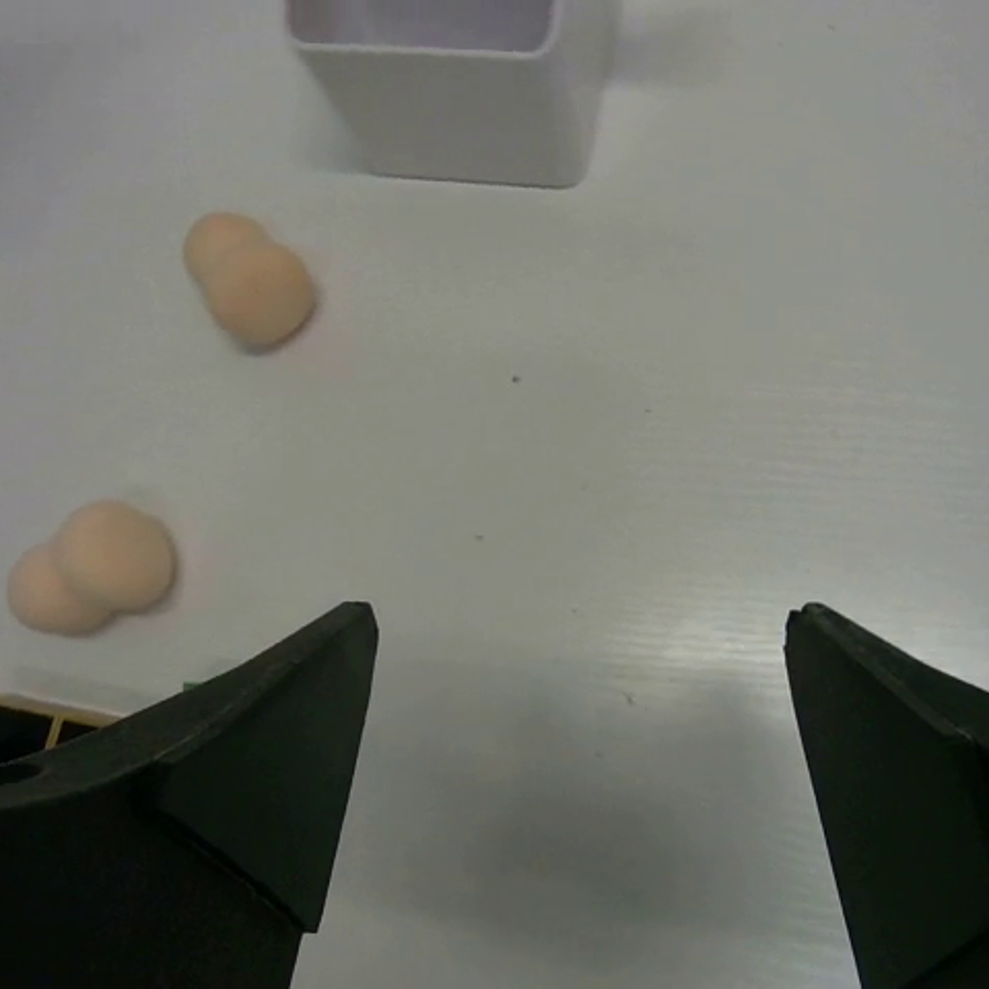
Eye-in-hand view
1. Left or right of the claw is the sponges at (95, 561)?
left
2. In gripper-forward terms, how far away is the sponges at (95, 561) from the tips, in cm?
8
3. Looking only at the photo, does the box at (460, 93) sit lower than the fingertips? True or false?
false
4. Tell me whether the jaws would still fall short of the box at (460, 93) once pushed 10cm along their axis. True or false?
true
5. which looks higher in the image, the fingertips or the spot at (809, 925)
the fingertips
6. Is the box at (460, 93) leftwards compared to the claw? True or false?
true
